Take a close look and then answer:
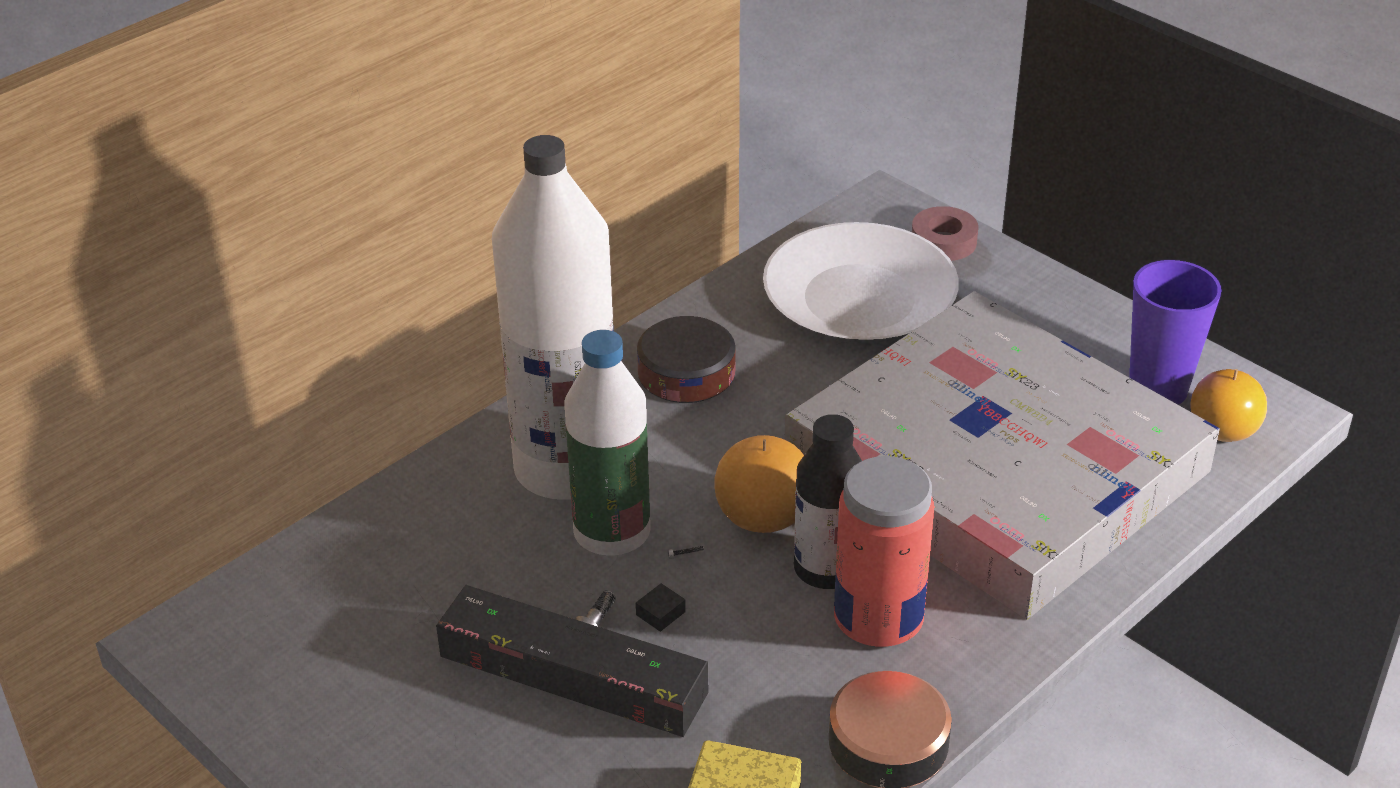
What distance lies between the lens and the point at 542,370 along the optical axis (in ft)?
4.93

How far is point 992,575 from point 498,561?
384 mm

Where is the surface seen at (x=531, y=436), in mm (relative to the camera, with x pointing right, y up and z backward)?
(-134, -34, -1555)

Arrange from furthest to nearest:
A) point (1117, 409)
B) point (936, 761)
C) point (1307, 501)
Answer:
point (1307, 501)
point (1117, 409)
point (936, 761)

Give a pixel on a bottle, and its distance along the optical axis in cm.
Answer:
(821, 499), 145.2 cm

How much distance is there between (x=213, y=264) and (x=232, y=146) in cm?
10.8

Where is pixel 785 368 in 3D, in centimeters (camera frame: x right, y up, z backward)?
(7.5, 2.2, -171.6)

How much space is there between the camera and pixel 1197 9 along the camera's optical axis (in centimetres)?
356.5

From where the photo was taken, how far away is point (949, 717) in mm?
1370

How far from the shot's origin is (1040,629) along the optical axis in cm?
147.7

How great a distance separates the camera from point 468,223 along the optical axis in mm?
1867

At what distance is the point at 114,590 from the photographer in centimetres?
175.5

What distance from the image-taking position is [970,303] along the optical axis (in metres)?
1.71

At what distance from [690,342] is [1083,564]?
0.39 m

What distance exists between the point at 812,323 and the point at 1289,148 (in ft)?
1.68

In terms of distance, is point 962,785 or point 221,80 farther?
point 962,785

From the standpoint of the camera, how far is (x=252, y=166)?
1.64 meters

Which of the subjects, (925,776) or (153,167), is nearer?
(925,776)
